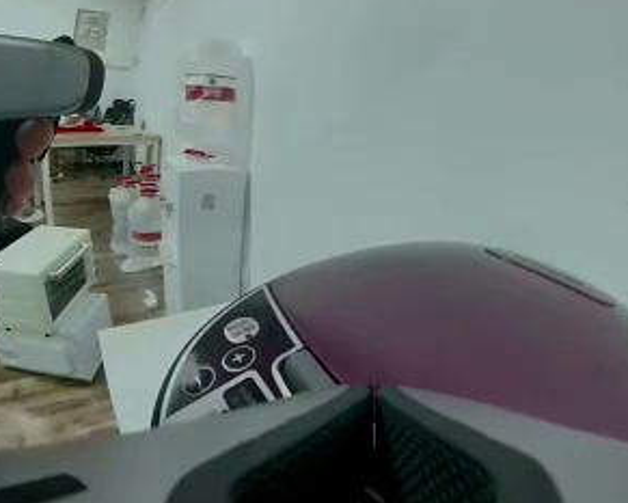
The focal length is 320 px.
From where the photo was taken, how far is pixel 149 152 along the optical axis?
9.430ft

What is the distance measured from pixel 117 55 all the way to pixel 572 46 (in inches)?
223.72

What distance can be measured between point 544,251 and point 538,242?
0.019 metres

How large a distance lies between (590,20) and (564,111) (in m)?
0.170

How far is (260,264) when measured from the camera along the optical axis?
53.98 inches

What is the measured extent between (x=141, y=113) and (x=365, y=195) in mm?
3895

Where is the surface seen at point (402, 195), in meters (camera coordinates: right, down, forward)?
(0.204, -0.130, 0.725)

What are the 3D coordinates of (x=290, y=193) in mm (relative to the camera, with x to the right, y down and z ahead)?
(-85, -200, 1122)

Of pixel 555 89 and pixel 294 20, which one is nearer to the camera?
pixel 555 89

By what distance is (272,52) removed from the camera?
1127 millimetres

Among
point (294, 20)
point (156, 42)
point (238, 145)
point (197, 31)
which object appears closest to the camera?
point (294, 20)

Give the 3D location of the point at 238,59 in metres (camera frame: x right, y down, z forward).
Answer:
(-0.338, -0.786, 1.226)

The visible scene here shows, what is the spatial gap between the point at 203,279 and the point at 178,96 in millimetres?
783

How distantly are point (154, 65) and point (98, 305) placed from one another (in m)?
2.825

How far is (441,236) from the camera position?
65.3cm

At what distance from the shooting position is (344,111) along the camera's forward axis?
85.1 cm

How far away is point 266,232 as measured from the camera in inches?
50.97

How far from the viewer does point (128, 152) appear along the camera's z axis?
11.784 feet

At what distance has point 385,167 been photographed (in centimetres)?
75.9

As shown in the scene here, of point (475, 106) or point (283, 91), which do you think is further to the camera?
point (283, 91)

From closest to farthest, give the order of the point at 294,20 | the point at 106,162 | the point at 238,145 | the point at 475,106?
1. the point at 475,106
2. the point at 294,20
3. the point at 238,145
4. the point at 106,162

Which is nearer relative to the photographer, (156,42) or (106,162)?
(156,42)

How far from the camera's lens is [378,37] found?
713 mm
